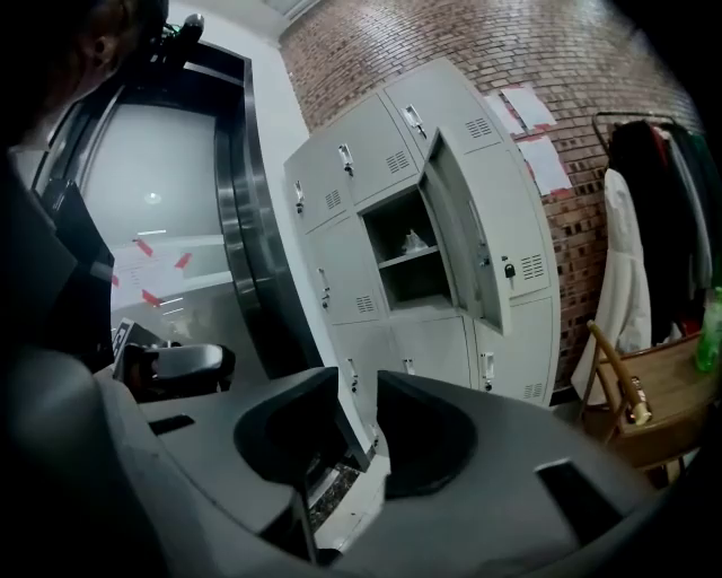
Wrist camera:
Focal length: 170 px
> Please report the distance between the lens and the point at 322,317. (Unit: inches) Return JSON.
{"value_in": 33.0}
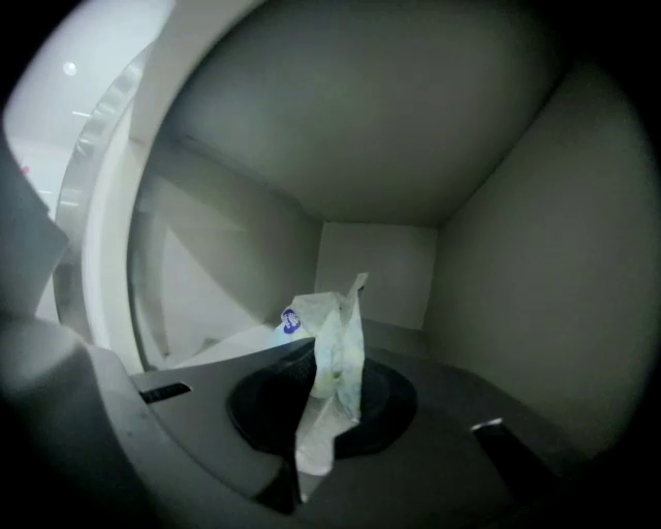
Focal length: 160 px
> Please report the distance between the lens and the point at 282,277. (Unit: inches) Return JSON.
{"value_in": 11.7}
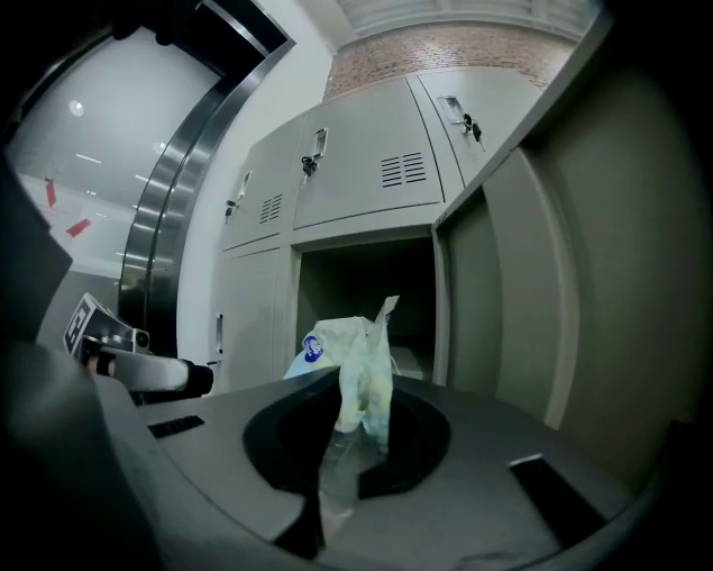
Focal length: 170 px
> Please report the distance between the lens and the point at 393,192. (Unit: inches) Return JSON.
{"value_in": 9.3}
